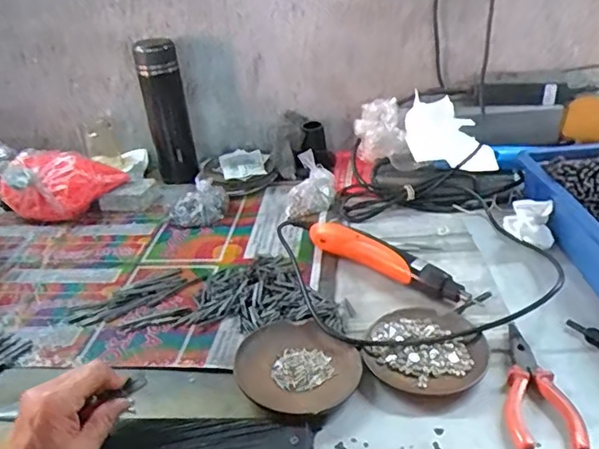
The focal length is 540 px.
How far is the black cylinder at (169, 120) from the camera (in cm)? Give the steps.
Opposite edges: (150, 38), (180, 184)
Physical size ≈ 23.0 cm
Size in pixels = √((180 − 150)² + (184 − 38)²) = 149 px
Depth = focal length × physical size / size in pixels = 540 × 23.0 / 149 = 83.4 cm
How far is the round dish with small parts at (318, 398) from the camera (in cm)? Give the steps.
Opposite edges: (233, 367), (362, 367)
Physical size ≈ 12.1 cm
Size in pixels = 362 − 233 = 129 px
Depth = focal length × physical size / size in pixels = 540 × 12.1 / 129 = 50.7 cm
